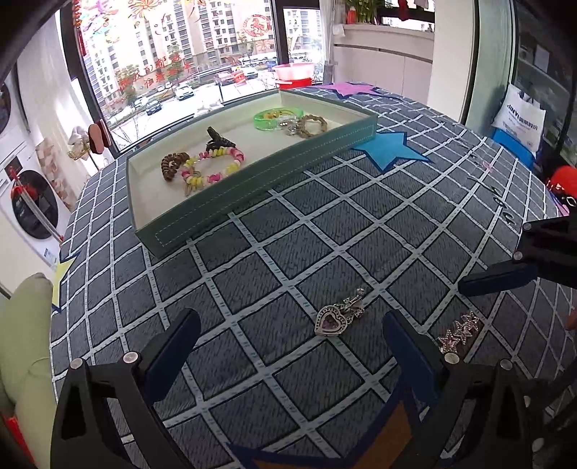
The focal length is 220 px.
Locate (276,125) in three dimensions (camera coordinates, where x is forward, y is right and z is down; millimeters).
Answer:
(270, -19, -165)

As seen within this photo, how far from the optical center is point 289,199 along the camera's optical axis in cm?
19.0

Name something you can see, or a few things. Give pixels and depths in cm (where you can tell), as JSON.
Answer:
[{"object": "blue felt star", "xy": [391, 153], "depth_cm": 22.9}, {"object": "green tray", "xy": [252, 187], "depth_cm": 18.5}, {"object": "braided bracelet", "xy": [312, 124]}, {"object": "green cushion", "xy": [25, 343]}, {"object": "bead bracelet", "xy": [213, 167]}, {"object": "green bangle", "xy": [276, 117]}]

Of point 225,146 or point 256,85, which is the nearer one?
point 225,146

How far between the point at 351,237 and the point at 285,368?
3.95 inches

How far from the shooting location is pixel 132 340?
0.121 m

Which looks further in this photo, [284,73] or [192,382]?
[284,73]

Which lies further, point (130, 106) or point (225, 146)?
point (130, 106)

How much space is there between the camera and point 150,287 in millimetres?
147

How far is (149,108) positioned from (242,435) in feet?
7.114

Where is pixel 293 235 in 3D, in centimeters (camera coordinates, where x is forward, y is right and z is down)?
(16.5, 0.2, -0.8)

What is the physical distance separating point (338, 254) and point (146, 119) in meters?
2.117

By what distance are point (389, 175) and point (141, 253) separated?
25.1 centimetres

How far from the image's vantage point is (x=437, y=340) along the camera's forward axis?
0.341 feet

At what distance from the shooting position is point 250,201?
194mm

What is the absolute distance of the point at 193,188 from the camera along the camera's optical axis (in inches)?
8.23

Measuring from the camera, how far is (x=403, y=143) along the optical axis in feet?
0.808

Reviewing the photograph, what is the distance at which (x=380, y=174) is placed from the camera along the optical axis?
0.204 m
